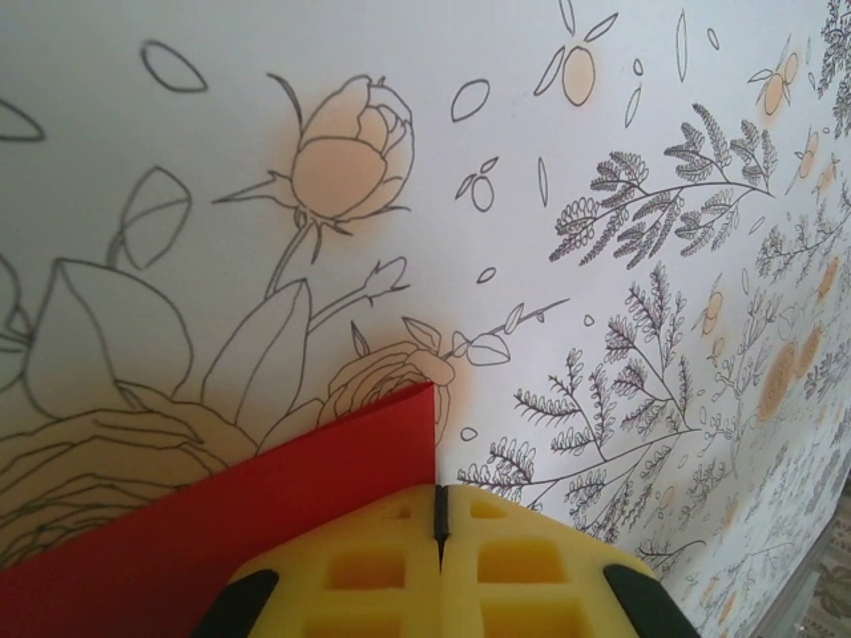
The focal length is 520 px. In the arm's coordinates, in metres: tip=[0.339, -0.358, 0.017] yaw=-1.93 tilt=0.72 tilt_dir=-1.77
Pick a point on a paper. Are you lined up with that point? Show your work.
Paper: at (240, 532)
Spot straight below the gripper: (433, 504)
Offset right in the picture ~ -0.034 m
Offset up in the picture ~ 0.015 m (measured parallel to the ground, though from here the point appears below the landing spot)
Picture right, in the arm's axes = (cos(yaw), sin(yaw)) = (cos(-1.93), sin(-1.93)) = (-0.352, -0.936)
Picture up, in the arm's axes = (-sin(yaw), cos(yaw)) = (0.936, -0.352)
Move = offset right * picture right + offset up * picture up = -0.034 * (-0.352, -0.936) + 0.015 * (0.936, -0.352) = (0.026, 0.027) m
New position = tip + move = (0.339, -0.358) + (0.026, 0.027) = (0.365, -0.331) m
Distance to move = sqrt(0.026**2 + 0.027**2) = 0.037 m
Lined up (within 0.02 m)? 0.037 >= 0.02, so no
